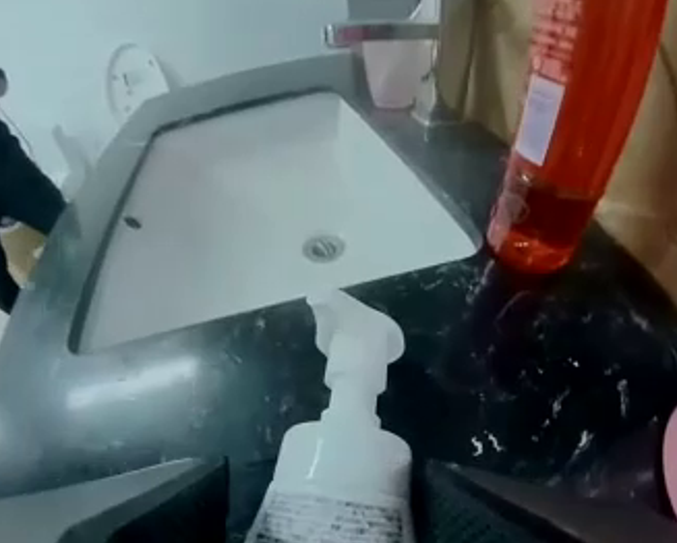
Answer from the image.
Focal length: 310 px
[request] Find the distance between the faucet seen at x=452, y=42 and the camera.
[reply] It's 28 centimeters away.
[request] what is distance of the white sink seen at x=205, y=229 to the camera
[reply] Somewhere near 29 centimeters.
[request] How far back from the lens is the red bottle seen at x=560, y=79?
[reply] It's about 11 centimeters away.
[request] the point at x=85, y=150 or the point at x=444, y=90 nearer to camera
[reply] The point at x=444, y=90 is closer.
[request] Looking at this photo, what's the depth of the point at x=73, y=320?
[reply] The depth is 19 centimeters.
